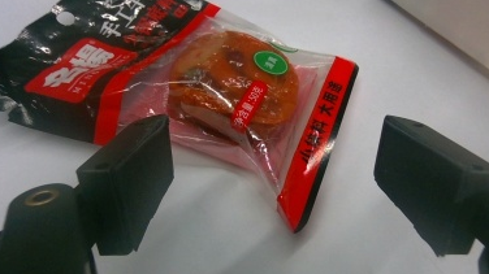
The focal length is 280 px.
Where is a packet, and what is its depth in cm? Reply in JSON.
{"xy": [130, 56], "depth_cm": 13.6}
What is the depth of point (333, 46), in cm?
18.0
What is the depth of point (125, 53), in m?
0.136
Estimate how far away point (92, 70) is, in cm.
12.4
